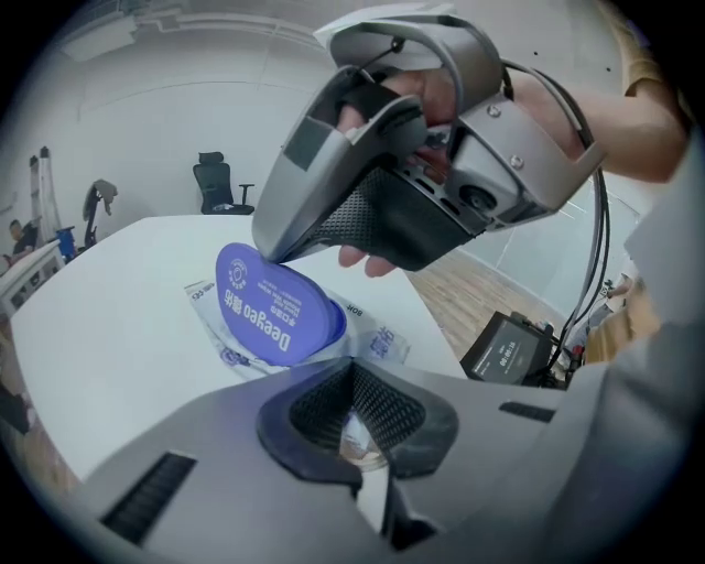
<question>Where in the image do you see a black office chair, and how far from the camera (in m)?</question>
<answer>(220, 182), 1.62 metres</answer>
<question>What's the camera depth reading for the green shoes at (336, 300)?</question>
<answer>Not in view.</answer>
